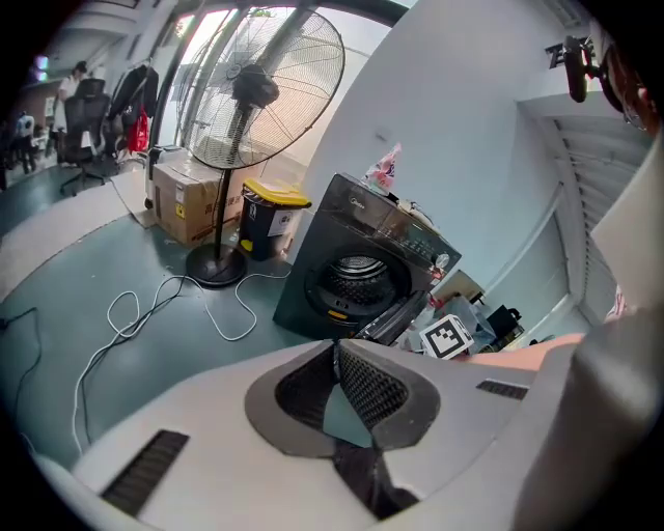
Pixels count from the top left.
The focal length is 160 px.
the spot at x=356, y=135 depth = 90 centimetres
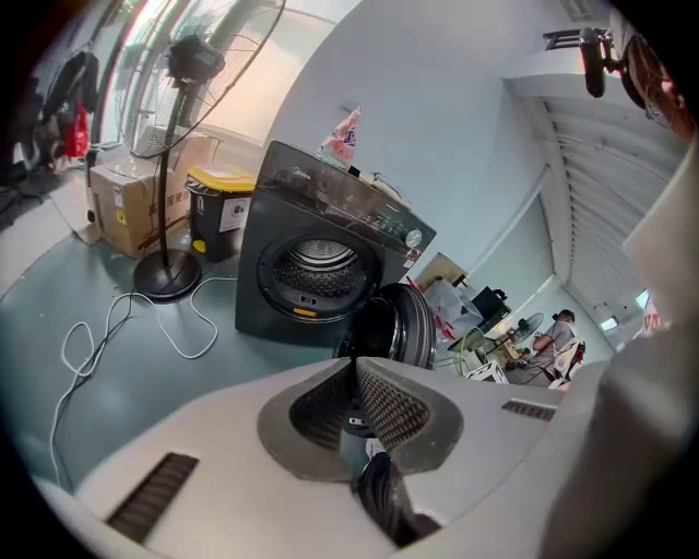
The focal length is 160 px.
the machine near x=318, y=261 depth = 67 centimetres
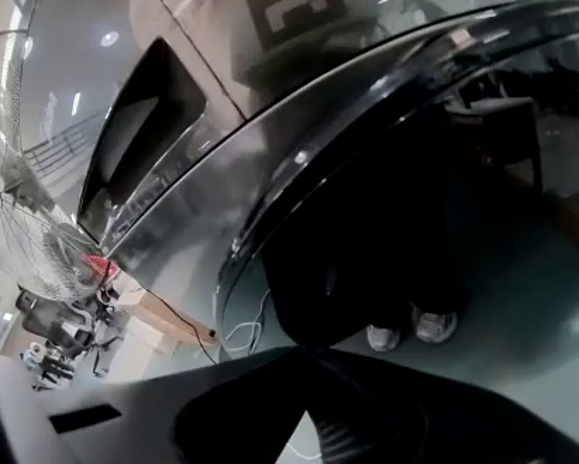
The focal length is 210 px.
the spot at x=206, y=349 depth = 105 centimetres
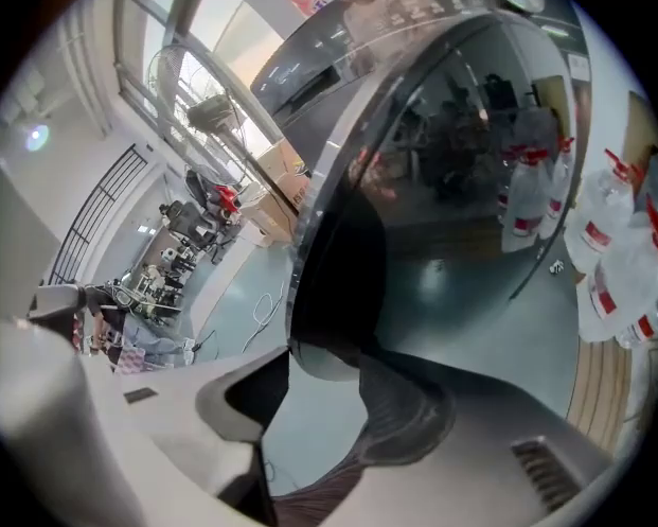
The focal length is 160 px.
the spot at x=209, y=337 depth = 131 centimetres
